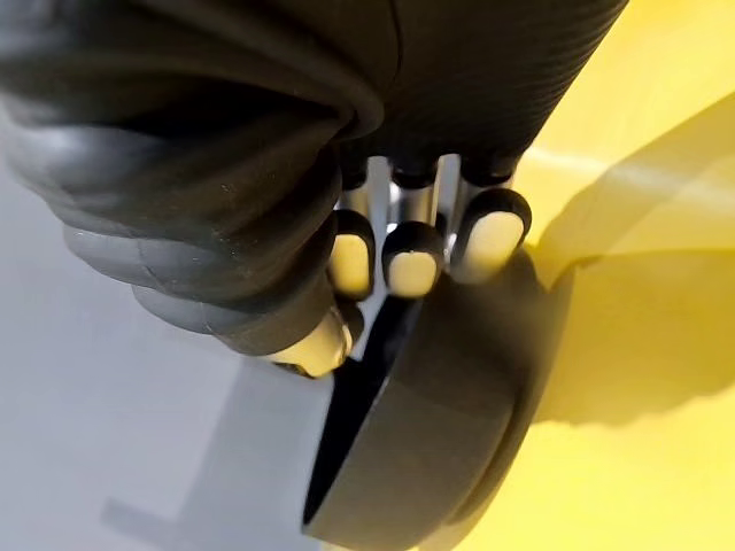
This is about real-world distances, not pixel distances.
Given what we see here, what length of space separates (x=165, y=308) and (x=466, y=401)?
105 millimetres

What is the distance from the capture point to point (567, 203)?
0.633 ft

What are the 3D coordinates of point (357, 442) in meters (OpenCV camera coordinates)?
(0.000, 0.052, 0.118)

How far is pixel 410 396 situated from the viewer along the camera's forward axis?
12.1cm

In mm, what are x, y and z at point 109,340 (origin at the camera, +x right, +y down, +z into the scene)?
(-365, 72, 506)

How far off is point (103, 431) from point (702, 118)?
2.263 feet

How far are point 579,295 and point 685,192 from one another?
6.4 cm

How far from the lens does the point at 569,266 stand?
0.188 meters

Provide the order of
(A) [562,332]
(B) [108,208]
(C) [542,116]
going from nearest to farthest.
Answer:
(B) [108,208]
(C) [542,116]
(A) [562,332]

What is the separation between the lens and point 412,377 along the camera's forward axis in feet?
0.398

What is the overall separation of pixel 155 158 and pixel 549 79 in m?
0.066

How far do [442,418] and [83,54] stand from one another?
0.420 feet

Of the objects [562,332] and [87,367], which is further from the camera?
[87,367]

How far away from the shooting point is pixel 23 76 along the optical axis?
3.7 cm

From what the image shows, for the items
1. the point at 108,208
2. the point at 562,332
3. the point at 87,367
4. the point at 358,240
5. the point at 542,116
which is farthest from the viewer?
the point at 87,367

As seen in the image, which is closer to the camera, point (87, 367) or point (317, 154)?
point (317, 154)

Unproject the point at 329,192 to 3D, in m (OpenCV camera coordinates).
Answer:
(-0.006, -0.019, 0.067)

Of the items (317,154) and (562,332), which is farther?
(562,332)

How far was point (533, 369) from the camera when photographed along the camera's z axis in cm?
14.4

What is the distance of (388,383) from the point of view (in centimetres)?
12.0

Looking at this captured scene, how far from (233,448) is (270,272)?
1.655 feet

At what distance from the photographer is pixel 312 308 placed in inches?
3.35

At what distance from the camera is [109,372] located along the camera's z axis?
0.502 m
